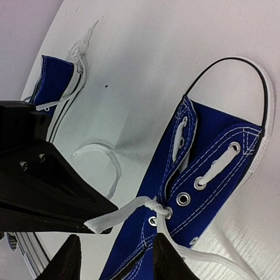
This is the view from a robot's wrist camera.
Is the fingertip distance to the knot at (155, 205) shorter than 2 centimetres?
nope
